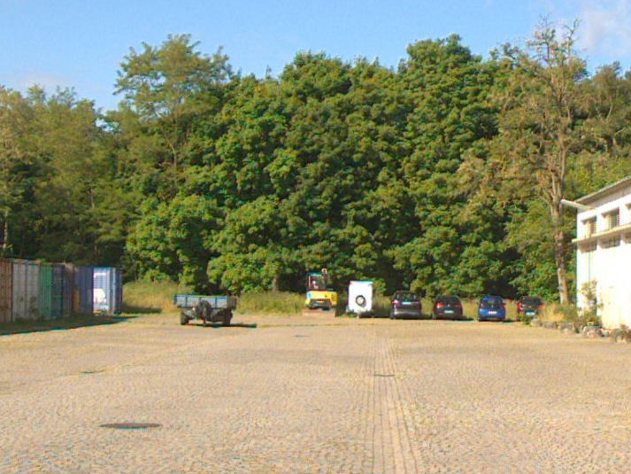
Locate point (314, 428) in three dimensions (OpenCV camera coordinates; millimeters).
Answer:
(-11, 2113, 16549)

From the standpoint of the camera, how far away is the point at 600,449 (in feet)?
45.3

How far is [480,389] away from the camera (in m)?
23.0

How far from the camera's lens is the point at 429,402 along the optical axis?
66.8 feet

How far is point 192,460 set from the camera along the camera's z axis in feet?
42.9

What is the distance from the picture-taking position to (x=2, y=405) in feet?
66.3

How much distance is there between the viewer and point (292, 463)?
504 inches

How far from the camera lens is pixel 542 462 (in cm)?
1286

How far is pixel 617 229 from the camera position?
5702 centimetres

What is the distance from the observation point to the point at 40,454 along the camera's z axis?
1347cm

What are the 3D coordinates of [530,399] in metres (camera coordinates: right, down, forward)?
(3.14, 2.25, 20.64)

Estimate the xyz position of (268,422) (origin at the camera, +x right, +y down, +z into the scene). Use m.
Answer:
(-0.56, 2.12, 17.12)
